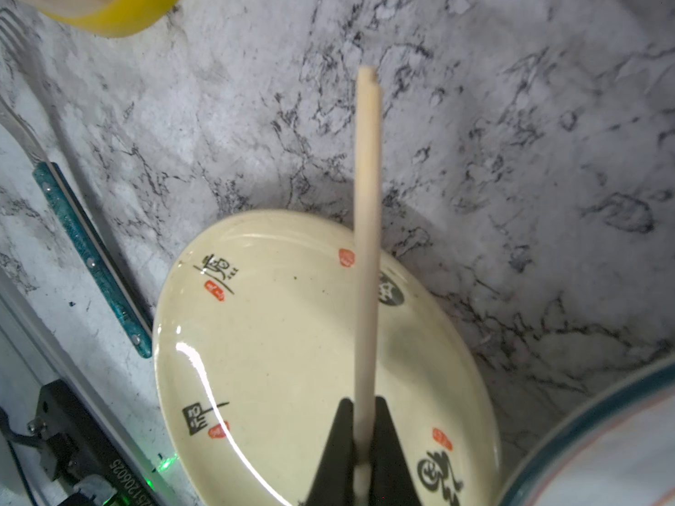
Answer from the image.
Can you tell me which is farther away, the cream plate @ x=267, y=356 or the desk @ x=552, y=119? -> the cream plate
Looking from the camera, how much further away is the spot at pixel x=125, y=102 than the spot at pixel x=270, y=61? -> approx. 42 millimetres
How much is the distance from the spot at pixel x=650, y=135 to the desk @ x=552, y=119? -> approx. 23 millimetres
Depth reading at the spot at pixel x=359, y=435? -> approx. 77 millimetres
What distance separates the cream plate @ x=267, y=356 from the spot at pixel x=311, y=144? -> approx. 84 millimetres
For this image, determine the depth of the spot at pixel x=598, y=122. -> approx. 75 millimetres
